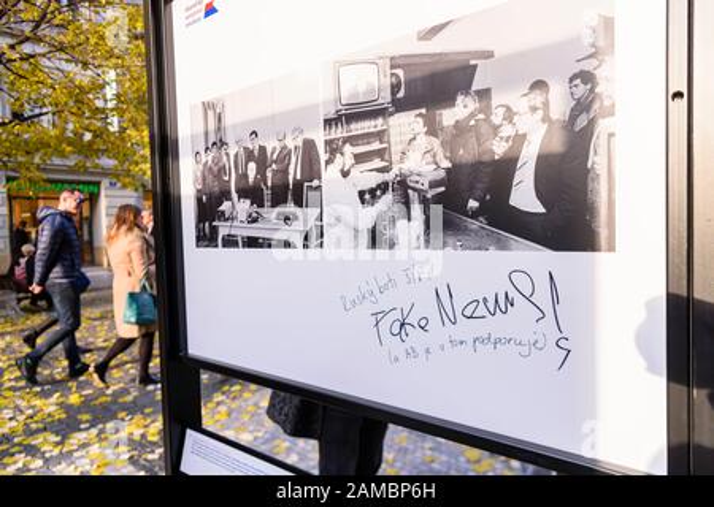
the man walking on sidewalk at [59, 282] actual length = 152 cm.
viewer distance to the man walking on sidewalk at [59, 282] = 445 cm.
